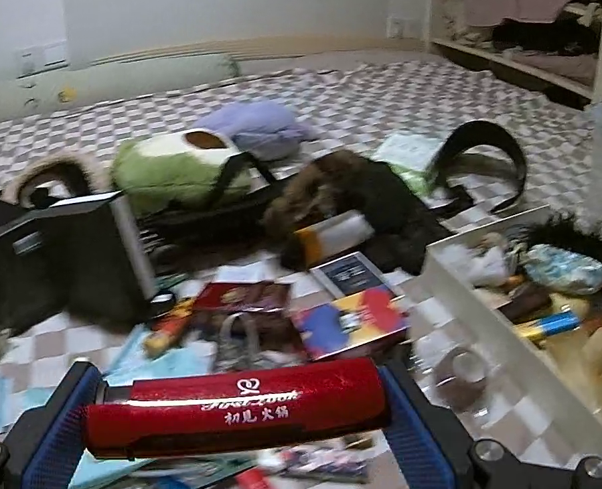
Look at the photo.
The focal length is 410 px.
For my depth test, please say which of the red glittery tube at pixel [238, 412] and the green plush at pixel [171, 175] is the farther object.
The green plush

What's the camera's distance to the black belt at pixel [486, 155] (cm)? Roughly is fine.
78 cm

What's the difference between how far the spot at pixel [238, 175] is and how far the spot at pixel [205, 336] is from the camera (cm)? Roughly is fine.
13 cm

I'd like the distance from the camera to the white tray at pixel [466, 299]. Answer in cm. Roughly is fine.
38 cm

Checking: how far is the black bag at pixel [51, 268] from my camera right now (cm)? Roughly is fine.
37 cm

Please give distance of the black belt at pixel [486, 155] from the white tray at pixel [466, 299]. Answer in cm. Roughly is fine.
51 cm

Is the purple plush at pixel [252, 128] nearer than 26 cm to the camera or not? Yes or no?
No

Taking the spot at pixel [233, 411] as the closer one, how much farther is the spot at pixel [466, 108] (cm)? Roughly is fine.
91 cm

